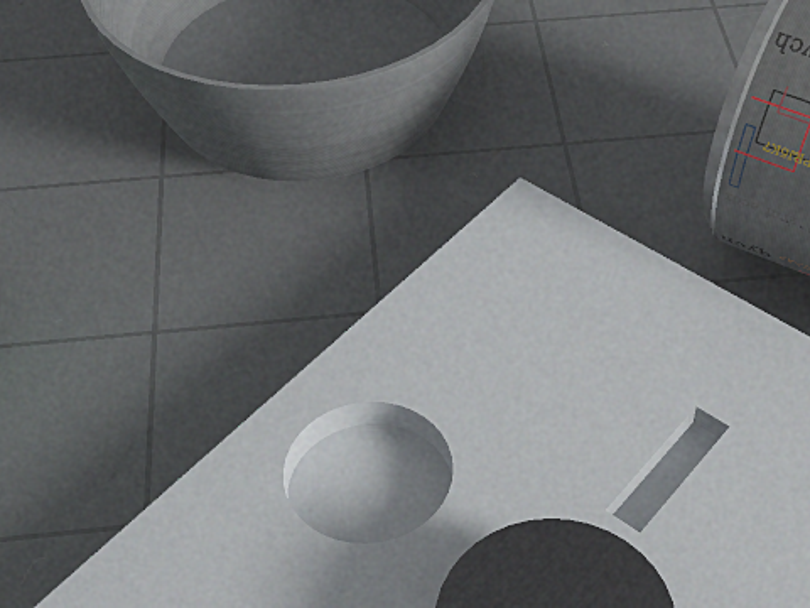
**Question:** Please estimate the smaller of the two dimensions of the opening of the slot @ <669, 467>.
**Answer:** around 0.9 cm

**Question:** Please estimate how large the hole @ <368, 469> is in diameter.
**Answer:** around 3.6 cm

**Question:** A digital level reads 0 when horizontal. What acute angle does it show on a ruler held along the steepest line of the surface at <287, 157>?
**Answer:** around 68 deg

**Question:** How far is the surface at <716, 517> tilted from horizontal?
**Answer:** around 0 deg

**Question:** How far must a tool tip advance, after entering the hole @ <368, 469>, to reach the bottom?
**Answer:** around 0.8 cm

